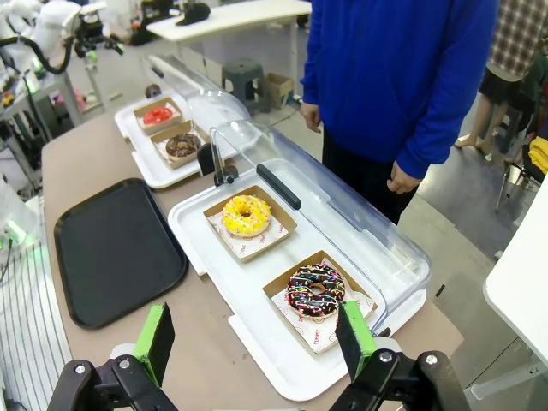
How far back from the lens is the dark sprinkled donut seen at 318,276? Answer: Roughly 19.3 in.
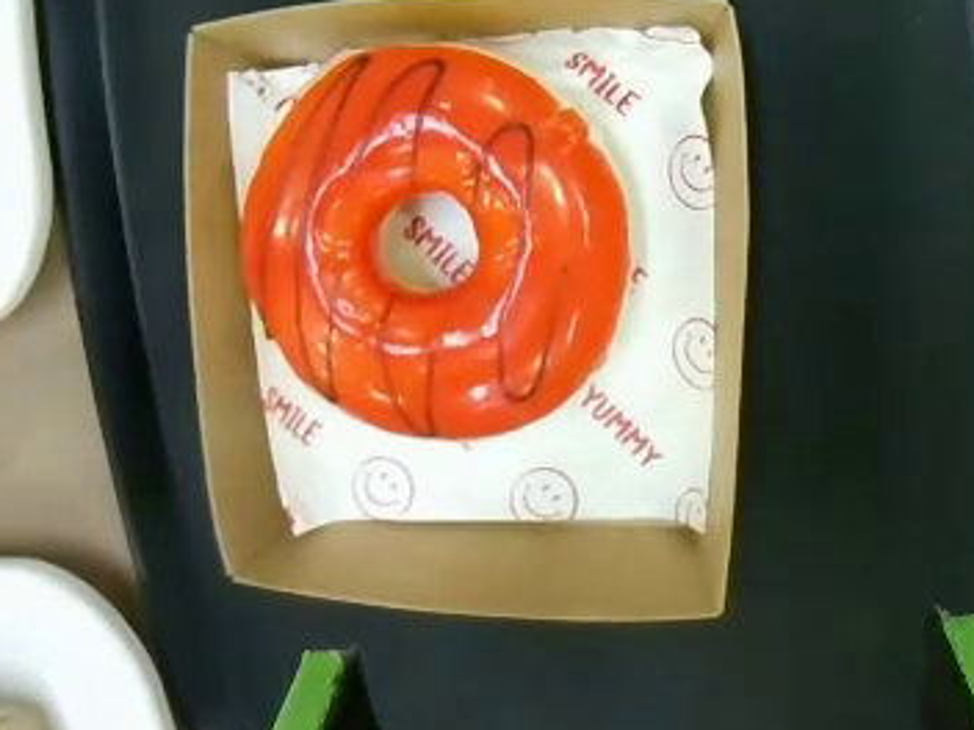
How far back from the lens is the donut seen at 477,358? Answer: Roughly 9.3 in.
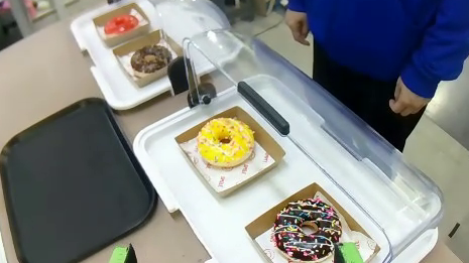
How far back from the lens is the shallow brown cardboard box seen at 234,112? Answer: Roughly 25.6 in.
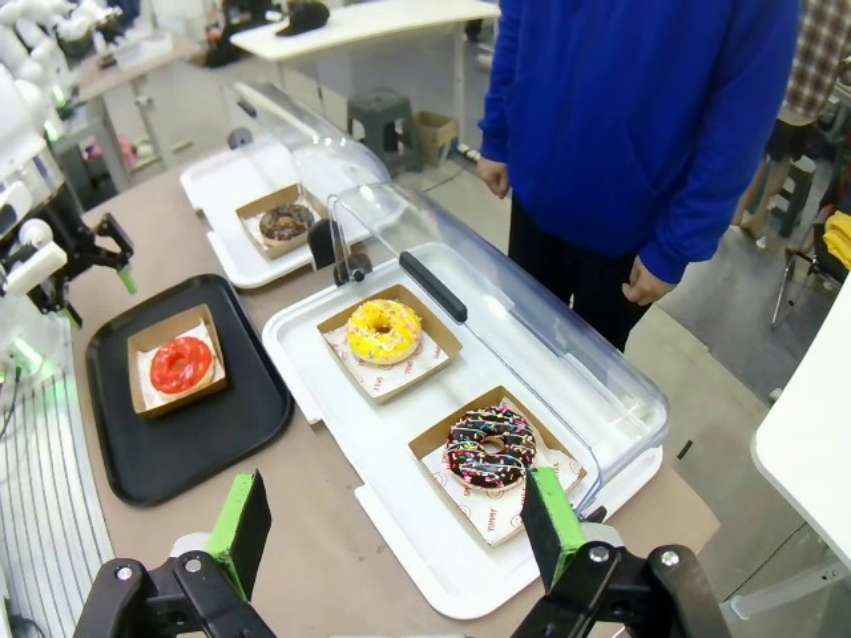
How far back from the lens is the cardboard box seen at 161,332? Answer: Roughly 25.0 in.
